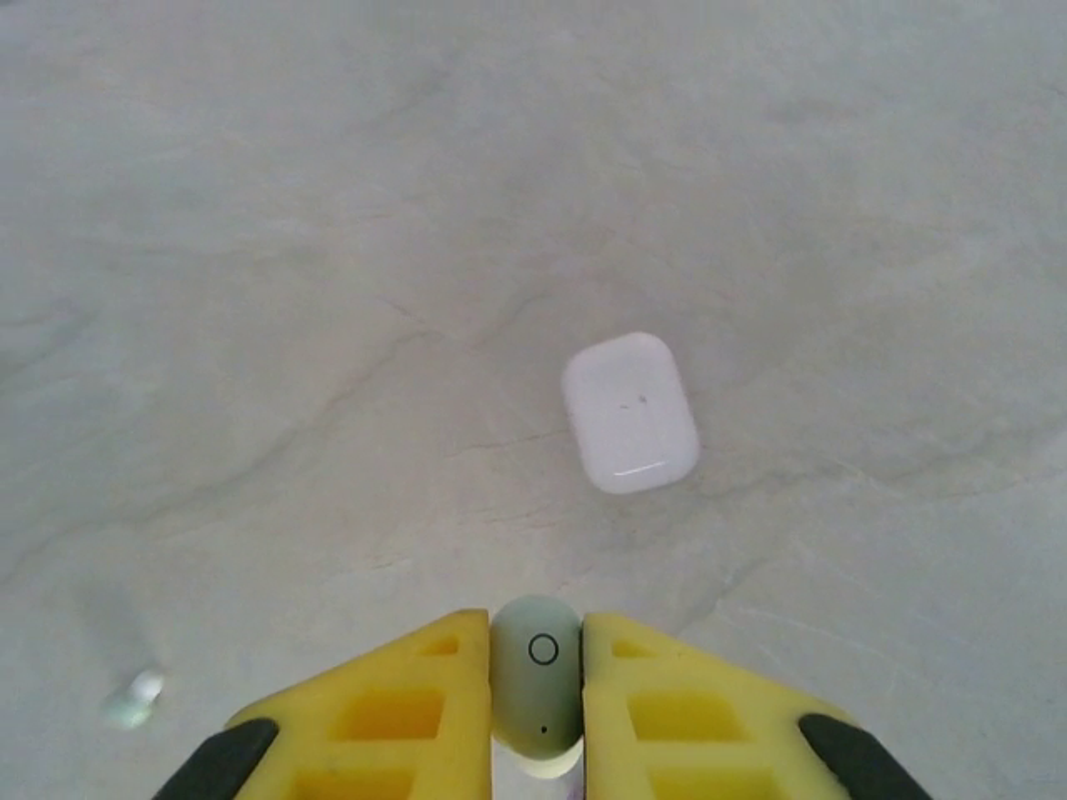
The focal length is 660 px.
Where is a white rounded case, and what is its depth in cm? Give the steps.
Pixel: (627, 412)
Endpoints: (607, 340), (651, 486)
Size in the image = √((651 − 607)² + (486 − 340)²) = 152 px
Actual size ≈ 5.9 cm
Distance from the camera = focal length × actual size / size in the image = 660 × 5.9 / 152 = 25.6 cm
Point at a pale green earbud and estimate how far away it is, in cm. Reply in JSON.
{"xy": [534, 685], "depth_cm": 8.9}
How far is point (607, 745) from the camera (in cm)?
6.0
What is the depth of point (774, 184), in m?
0.270
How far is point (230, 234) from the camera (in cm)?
34.6
